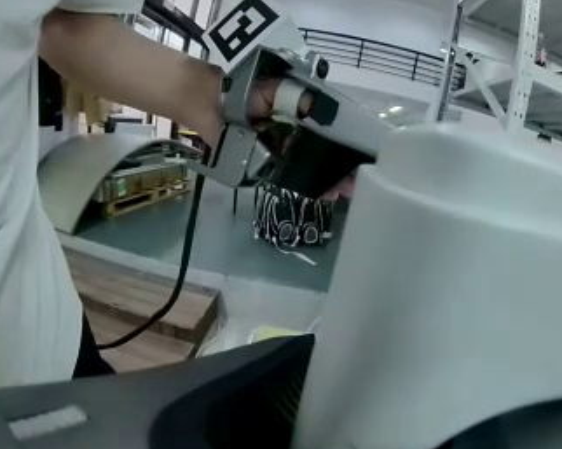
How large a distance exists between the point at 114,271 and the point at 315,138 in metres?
1.824

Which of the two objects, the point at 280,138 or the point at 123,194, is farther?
the point at 123,194

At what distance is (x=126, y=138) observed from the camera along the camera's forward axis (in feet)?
7.536

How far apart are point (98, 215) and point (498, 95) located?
2.772 meters

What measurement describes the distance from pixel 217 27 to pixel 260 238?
1.964 metres

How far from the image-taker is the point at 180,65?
230mm

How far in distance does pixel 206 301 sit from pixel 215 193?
2.041m

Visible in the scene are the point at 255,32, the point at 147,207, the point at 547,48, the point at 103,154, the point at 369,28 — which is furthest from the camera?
the point at 369,28

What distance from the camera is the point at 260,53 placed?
0.566ft

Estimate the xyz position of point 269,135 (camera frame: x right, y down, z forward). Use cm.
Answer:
(-1.1, -7.5, 21.9)

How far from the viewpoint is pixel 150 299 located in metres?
1.429

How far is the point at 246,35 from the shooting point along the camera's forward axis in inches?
7.14

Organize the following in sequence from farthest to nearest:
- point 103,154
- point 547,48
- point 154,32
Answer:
point 154,32, point 103,154, point 547,48

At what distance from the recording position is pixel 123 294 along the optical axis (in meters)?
1.428

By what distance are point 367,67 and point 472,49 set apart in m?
2.941

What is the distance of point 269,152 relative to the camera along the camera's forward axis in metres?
0.208

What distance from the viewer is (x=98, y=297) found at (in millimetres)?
1366

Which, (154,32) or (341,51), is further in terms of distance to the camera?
(341,51)

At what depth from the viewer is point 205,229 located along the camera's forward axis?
219.7cm

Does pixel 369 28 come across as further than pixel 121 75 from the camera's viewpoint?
Yes

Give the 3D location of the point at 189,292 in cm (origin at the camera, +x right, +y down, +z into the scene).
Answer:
(-53.5, 39.2, 152.6)

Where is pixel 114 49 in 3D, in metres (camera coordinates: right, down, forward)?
(-0.177, -0.170, 0.225)

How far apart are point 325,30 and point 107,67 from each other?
25.109 feet
